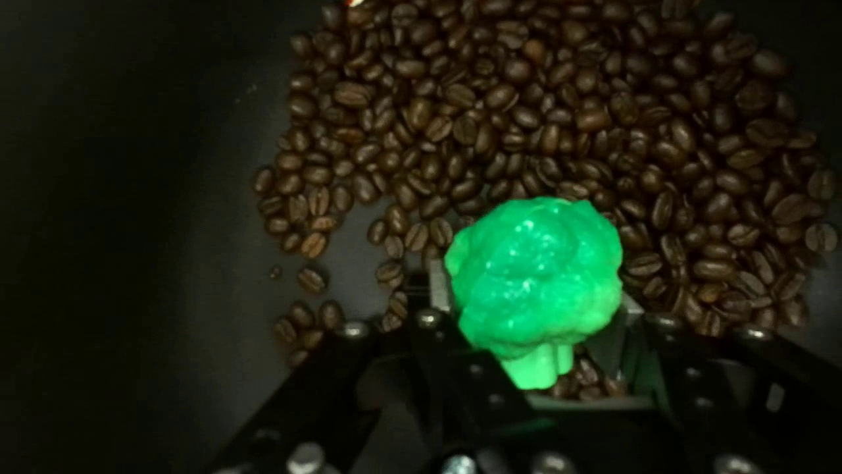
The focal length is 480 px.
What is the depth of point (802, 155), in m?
0.153
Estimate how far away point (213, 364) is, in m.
0.185
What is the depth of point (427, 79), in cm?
17.3
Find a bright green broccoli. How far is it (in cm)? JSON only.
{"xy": [533, 261], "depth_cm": 13.3}
